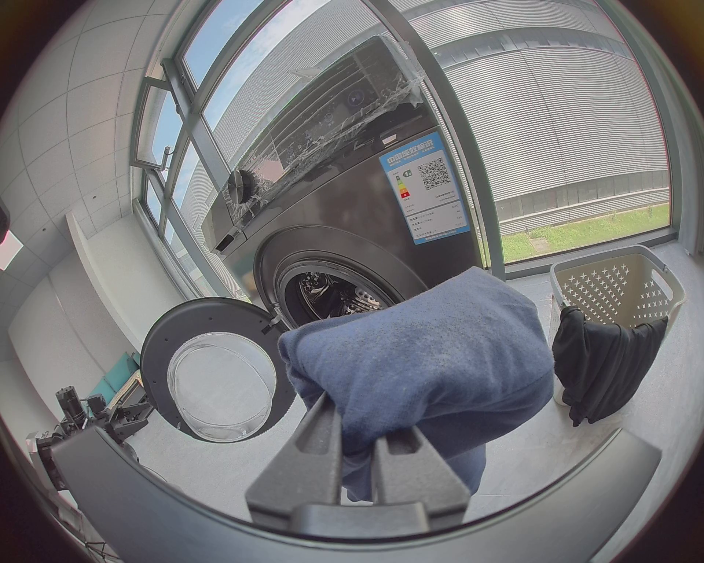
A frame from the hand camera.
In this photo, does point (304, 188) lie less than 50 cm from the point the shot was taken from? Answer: Yes
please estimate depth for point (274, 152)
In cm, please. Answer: The distance between the lens and point (274, 152) is 22.2 cm.
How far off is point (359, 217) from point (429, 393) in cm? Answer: The distance separating point (429, 393) and point (359, 217) is roughly 21.6 cm.
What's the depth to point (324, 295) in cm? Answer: Point (324, 295) is at a depth of 67.7 cm.
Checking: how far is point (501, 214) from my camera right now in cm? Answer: The distance from the camera to point (501, 214) comes out to 76.9 cm.
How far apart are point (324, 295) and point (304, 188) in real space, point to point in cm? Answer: A string stretched from point (324, 295) to point (304, 188) would measure 47.3 cm.
